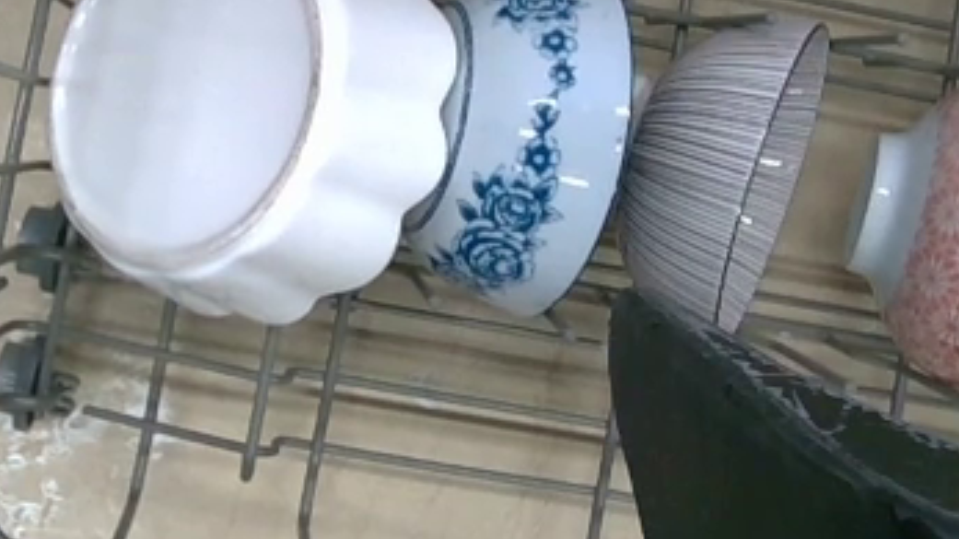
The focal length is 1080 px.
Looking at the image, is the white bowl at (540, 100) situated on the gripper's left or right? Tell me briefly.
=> right
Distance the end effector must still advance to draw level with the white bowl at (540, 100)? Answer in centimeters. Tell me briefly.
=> Still 13.0 cm.
